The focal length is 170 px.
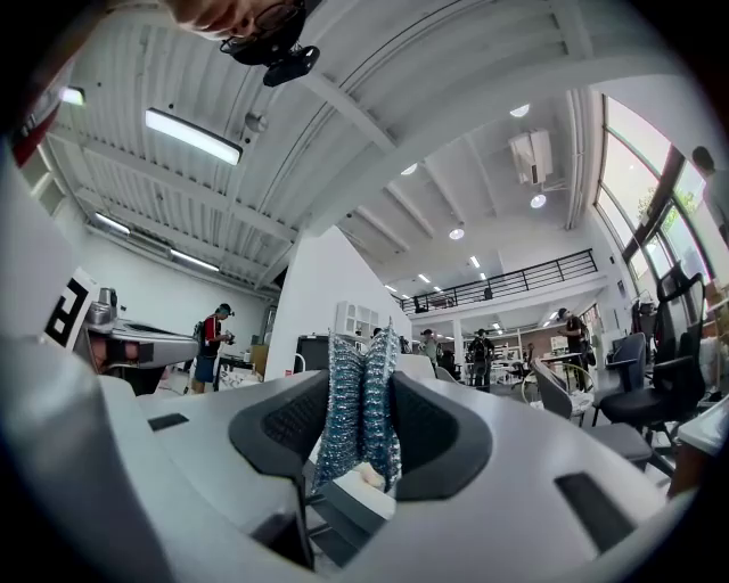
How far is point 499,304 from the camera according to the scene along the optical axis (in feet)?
15.346

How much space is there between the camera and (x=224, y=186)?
67.04 inches

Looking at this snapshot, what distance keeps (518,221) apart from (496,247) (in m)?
1.298

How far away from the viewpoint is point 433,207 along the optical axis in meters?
5.912

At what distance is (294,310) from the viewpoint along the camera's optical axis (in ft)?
6.142

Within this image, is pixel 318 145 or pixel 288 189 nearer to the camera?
pixel 318 145

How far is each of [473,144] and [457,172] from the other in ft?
3.398

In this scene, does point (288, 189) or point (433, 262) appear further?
point (433, 262)

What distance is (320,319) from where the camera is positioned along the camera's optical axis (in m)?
2.946

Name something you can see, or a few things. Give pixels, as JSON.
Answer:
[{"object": "blue-silver wire-mesh scrubber", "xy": [354, 399]}]

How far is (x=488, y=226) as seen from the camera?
18.070 feet

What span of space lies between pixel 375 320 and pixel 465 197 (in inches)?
205.25

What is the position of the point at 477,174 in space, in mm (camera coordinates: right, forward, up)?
(3472, 4193, 3572)

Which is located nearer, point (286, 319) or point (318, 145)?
point (318, 145)

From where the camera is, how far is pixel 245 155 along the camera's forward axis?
121.1 cm

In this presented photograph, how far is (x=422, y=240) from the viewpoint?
762.0cm

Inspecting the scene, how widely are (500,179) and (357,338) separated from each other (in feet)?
20.571

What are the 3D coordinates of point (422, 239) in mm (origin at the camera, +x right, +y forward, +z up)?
(2607, 7561, 2333)
